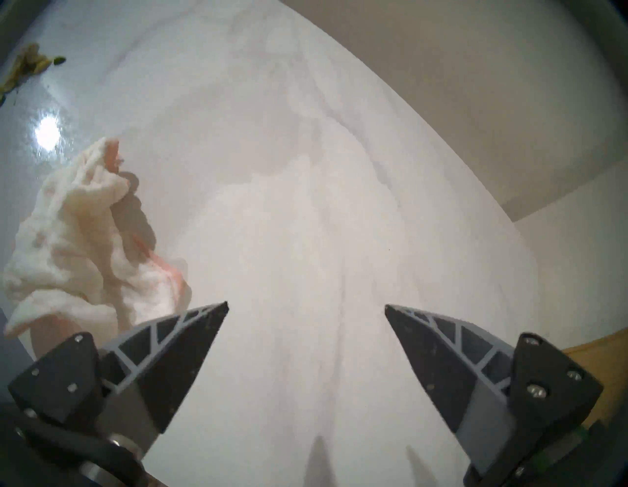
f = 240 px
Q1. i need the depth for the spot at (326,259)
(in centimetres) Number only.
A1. 29.4

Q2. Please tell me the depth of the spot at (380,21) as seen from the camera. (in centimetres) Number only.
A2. 64.4

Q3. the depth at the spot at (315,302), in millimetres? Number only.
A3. 265

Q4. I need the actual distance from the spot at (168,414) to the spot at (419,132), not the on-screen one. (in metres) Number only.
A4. 0.697

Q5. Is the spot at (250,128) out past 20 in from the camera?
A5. no

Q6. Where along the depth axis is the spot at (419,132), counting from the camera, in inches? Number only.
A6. 22.9

